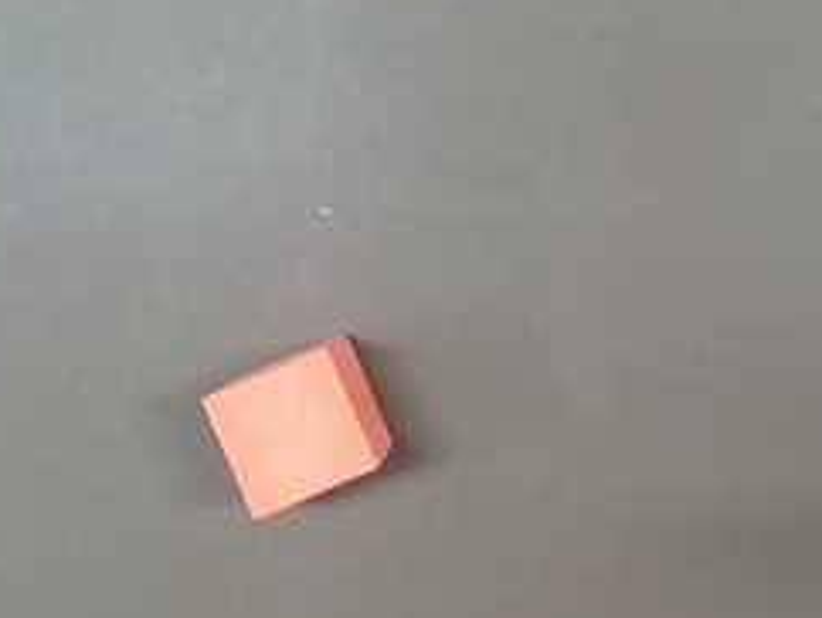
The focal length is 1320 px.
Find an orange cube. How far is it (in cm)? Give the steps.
Position in the image: (293, 429)
Edge pixels: (226, 460), (376, 395)
Apparent span = √((376 − 226)² + (460 − 395)²) = 163 px
Actual span ≈ 7.4 cm
Depth = focal length × actual span / apparent span = 1320 × 7.4 / 163 = 59.9 cm
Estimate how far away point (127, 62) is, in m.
0.63
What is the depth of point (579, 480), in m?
0.65
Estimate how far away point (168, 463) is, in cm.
65.5
